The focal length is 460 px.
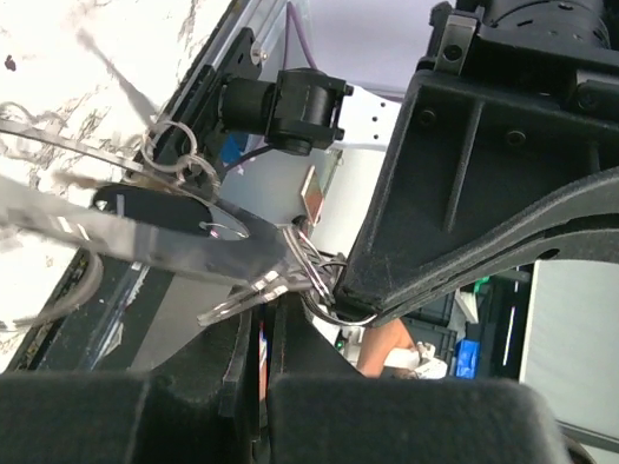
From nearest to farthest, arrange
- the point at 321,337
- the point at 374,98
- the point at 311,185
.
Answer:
the point at 321,337
the point at 374,98
the point at 311,185

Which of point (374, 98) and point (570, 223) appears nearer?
point (570, 223)

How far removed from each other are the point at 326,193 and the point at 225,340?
1032mm

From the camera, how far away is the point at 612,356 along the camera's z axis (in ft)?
8.702

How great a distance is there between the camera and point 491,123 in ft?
0.515

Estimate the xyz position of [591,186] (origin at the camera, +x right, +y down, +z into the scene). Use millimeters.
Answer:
(84, -13, 140)

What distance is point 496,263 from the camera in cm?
15.4

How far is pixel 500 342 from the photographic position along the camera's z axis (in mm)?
2849

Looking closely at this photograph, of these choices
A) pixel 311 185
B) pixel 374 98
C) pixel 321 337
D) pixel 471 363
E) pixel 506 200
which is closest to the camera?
pixel 321 337

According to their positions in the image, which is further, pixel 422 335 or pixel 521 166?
pixel 422 335

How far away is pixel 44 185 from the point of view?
33.1 centimetres

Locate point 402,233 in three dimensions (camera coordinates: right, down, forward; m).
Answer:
(0.027, 0.001, 0.138)

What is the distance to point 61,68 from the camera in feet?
1.055

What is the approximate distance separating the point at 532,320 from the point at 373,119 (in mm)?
2723

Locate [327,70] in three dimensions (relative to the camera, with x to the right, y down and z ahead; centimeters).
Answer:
(3.3, -30.8, 88.1)

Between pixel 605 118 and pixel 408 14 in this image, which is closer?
pixel 605 118

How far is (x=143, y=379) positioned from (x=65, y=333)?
405 mm

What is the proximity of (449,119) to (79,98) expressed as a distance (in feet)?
0.967

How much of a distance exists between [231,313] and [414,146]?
3.38 inches

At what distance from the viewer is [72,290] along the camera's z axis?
38.1 cm

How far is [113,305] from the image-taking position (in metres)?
0.438

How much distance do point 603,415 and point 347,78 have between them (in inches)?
102.24

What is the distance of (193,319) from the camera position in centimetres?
60.5
